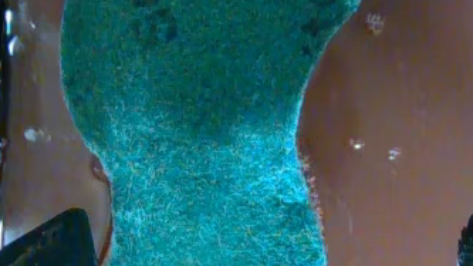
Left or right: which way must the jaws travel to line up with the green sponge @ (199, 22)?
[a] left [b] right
a
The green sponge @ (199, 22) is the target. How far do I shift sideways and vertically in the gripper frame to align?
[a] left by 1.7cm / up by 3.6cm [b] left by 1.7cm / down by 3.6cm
a
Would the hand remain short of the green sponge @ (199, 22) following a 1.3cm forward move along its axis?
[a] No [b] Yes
b
